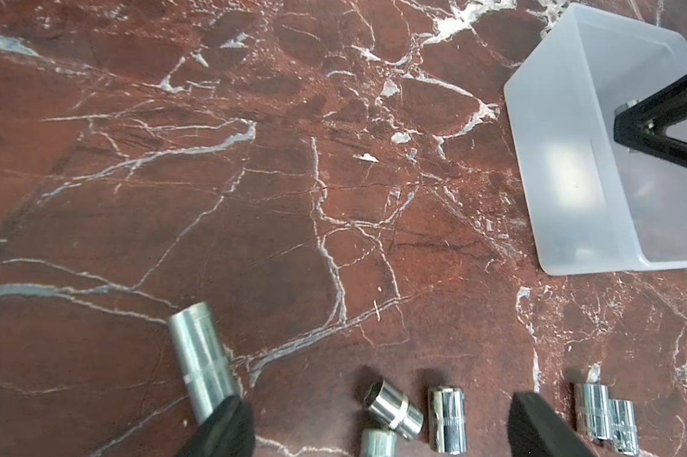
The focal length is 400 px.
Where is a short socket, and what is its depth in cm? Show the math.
Position in the image: (391, 409)
Opposite edges: (368, 391), (421, 429)
Span in the image = sqrt((421 - 368)^2 + (429 - 391)^2) = 65 px
Physical span: about 2.9 cm
Distance from the camera = focal length * physical span / span in the image = 400 * 2.9 / 65 = 17.8 cm
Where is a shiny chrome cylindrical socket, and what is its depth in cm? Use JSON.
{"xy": [205, 367], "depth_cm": 15.5}
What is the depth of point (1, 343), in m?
0.146
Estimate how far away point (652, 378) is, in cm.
26.1
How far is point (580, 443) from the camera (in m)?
0.075
